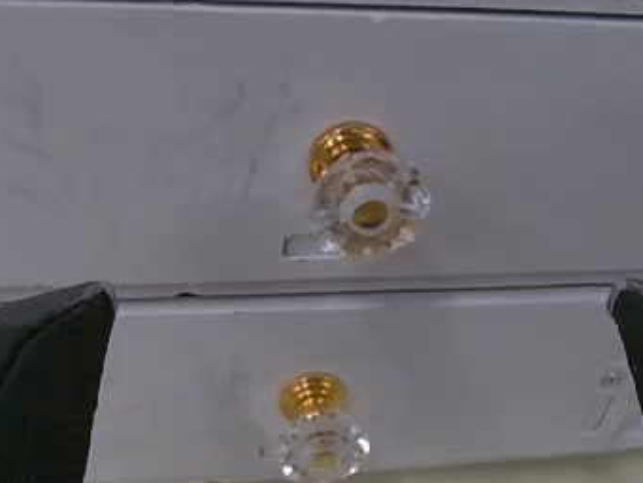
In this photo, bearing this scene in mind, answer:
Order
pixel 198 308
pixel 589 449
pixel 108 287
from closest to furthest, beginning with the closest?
pixel 108 287
pixel 198 308
pixel 589 449

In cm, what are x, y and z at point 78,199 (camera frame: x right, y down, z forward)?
(-3.8, -0.7, 11.4)

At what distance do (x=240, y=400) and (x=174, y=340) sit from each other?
0.023 m

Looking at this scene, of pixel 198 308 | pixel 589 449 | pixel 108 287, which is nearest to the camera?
pixel 108 287

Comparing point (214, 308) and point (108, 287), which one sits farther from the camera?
point (214, 308)

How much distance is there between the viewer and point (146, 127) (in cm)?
10.9

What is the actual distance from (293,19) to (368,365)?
0.241 ft

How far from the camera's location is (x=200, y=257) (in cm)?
12.4

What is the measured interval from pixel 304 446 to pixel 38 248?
0.065m

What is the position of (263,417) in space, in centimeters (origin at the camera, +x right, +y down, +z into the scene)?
(-1.2, 3.7, 15.5)

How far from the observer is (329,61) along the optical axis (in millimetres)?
108

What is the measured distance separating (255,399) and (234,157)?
58 millimetres

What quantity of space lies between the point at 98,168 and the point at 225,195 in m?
0.020

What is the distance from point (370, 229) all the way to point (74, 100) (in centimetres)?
4.7

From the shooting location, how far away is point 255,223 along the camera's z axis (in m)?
0.122

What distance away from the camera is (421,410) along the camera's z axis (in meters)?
0.161

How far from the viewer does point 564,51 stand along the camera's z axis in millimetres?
114

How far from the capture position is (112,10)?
99 mm

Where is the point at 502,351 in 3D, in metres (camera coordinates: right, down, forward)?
(0.037, 0.022, 0.153)

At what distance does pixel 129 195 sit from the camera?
0.378 feet

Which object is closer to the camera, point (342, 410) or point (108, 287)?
point (108, 287)

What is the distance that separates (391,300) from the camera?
0.461ft

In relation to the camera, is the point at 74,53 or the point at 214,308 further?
the point at 214,308
